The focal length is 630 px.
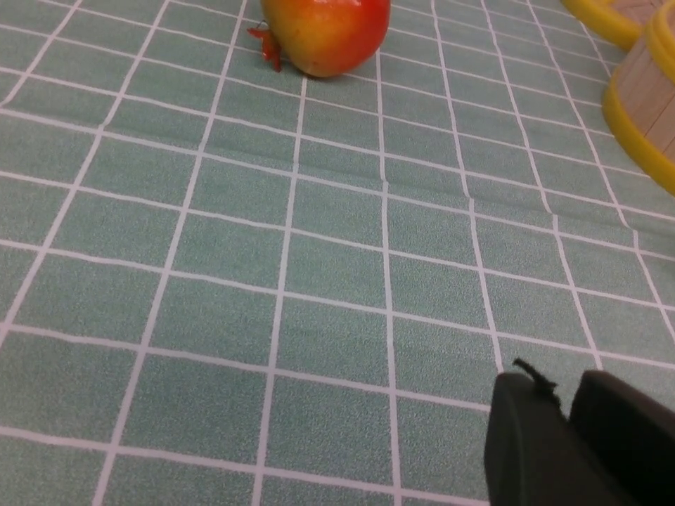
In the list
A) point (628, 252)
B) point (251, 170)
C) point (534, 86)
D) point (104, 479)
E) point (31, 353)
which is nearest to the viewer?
point (104, 479)

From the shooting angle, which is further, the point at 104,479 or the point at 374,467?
the point at 374,467

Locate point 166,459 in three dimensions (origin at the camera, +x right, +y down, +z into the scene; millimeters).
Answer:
(-56, 68, 205)

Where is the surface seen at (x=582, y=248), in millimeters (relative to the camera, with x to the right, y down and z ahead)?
(132, -2, 349)

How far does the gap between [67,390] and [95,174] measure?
0.11m

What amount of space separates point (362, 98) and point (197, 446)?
0.25 metres

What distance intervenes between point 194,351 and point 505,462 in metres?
0.15

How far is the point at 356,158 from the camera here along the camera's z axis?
350mm

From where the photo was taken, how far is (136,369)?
224mm

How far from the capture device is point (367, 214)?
1.047ft

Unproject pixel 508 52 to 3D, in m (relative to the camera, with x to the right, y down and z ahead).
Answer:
(0.131, -0.155, 0.501)

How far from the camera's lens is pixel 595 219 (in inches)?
14.65

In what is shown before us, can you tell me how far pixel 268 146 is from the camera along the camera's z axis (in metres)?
0.34

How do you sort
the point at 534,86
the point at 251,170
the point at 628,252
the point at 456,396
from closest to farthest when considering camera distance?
the point at 456,396, the point at 251,170, the point at 628,252, the point at 534,86

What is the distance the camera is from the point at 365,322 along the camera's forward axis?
269mm

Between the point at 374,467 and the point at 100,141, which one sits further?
the point at 100,141

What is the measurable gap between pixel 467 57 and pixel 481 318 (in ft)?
0.83

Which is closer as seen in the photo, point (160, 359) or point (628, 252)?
point (160, 359)

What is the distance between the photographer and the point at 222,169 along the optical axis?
0.31 m

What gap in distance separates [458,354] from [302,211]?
99 mm

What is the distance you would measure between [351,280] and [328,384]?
5.7 cm

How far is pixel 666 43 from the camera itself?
42.1 cm

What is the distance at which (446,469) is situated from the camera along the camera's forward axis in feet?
0.76
